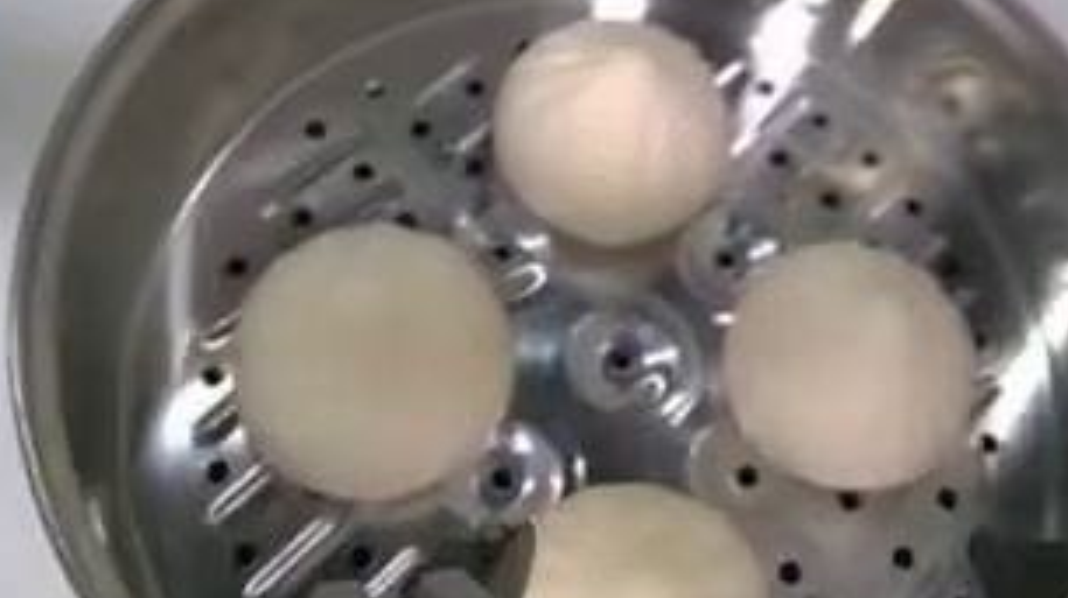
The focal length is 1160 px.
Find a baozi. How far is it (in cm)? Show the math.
Position in the image: (369, 354)
Endpoints: (229, 363), (512, 363)
Size in pixels = 512 - 229 = 283 px
Physical size: about 7.3 cm
Depth = focal length * physical size / size in pixels = 1160 * 7.3 / 283 = 29.9 cm
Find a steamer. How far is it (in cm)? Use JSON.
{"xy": [96, 292], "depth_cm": 29.2}
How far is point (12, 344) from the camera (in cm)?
25.1
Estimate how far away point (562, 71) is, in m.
0.350
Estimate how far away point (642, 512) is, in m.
0.297
